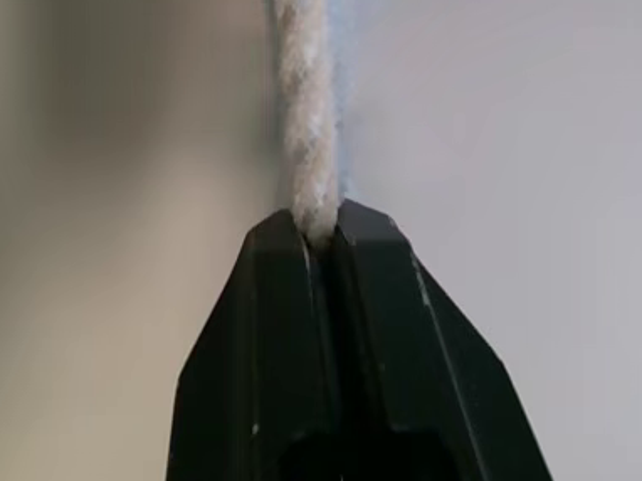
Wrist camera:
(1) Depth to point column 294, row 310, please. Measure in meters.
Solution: 0.069 meters
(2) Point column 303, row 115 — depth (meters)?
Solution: 0.084 meters
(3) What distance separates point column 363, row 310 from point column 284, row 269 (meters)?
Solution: 0.010 meters
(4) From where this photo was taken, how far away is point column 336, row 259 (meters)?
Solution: 0.078 meters
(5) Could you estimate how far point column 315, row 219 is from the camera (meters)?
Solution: 0.083 meters
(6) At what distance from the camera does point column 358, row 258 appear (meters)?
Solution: 0.075 meters
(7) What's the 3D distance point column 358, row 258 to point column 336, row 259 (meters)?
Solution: 0.004 meters
